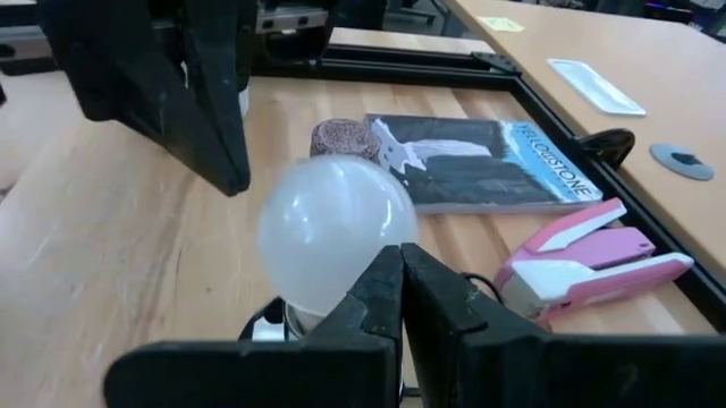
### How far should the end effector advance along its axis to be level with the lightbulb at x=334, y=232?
Estimated 11 mm.

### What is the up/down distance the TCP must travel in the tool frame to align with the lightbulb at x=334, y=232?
Shift 5 mm up to line up.

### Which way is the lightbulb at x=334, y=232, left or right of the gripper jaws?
Left for the lightbulb at x=334, y=232.

